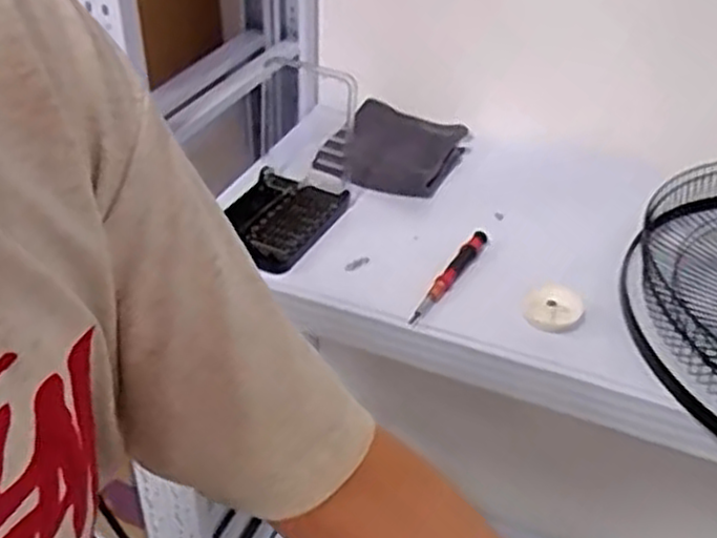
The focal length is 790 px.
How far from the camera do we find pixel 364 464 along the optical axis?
1.283 feet

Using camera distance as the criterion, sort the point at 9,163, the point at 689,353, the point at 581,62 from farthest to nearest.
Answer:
the point at 581,62 > the point at 689,353 > the point at 9,163

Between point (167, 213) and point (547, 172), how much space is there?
2.830 ft

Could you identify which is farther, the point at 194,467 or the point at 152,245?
the point at 194,467

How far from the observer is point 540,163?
111.7cm

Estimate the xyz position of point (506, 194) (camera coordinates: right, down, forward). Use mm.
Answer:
(218, -109, 1165)

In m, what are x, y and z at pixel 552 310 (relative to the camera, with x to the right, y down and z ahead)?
(0.187, 0.040, 0.763)

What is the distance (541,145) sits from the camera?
1.113 meters

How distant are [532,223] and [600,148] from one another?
0.141m

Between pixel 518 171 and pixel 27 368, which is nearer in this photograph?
pixel 27 368

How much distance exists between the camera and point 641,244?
768 mm

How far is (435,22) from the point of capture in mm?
1140

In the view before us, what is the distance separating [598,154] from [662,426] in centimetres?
44.5

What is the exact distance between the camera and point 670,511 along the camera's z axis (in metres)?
1.371

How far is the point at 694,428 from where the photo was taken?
699 mm

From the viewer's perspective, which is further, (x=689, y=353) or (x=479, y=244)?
(x=479, y=244)

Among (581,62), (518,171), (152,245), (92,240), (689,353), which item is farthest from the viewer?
(518,171)

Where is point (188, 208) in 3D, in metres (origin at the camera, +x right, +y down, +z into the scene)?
(-0.074, -0.026, 0.342)

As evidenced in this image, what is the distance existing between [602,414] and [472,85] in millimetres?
575

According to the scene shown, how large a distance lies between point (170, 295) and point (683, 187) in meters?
0.709

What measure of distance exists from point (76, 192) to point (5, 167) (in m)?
0.031

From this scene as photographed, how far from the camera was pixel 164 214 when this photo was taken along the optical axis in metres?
0.329

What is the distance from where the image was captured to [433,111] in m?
1.207
